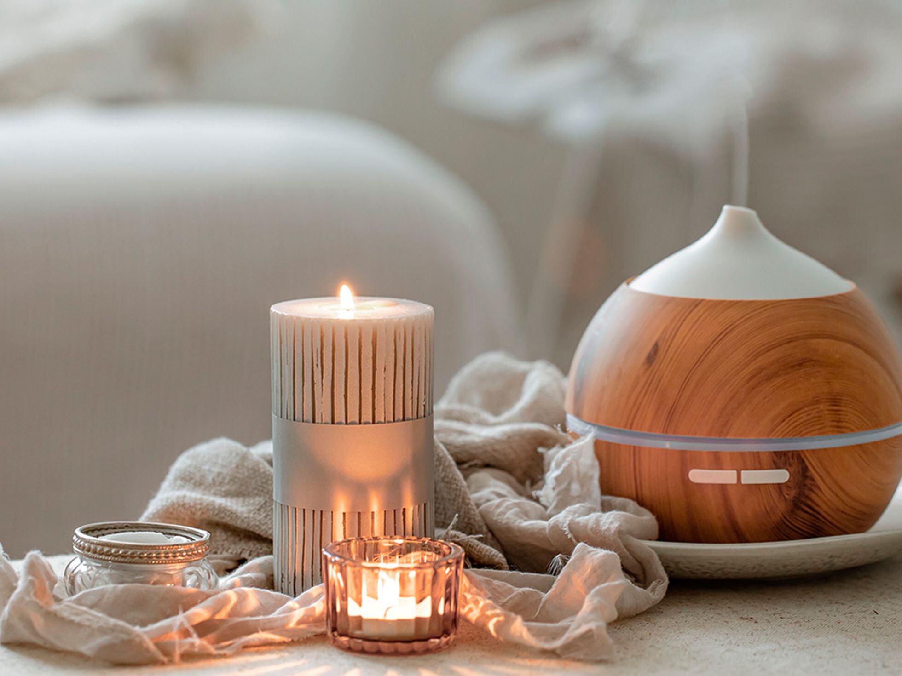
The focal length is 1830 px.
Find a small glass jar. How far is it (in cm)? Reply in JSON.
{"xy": [139, 555], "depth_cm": 77.7}
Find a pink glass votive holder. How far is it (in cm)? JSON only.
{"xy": [391, 593], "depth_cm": 75.4}
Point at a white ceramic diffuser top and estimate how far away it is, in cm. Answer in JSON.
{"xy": [740, 266], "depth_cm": 87.1}
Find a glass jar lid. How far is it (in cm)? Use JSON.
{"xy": [141, 542], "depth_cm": 79.3}
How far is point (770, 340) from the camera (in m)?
0.841
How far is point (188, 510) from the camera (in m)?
0.876
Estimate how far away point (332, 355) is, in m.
0.799
